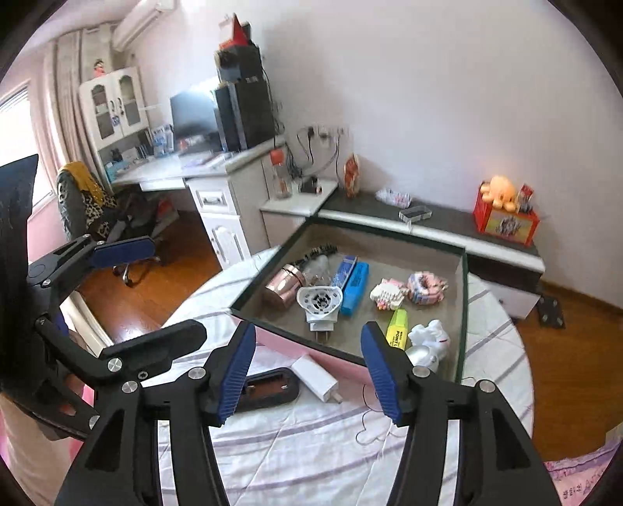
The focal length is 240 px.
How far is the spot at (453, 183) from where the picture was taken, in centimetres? 102.1 centimetres
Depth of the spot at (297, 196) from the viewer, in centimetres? 121.8 centimetres
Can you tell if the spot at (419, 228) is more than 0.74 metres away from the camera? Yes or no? yes
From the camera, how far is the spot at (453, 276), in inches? 13.4 inches
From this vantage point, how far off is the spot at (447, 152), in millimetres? 935 millimetres
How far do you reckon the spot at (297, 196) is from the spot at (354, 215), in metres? 0.322 metres
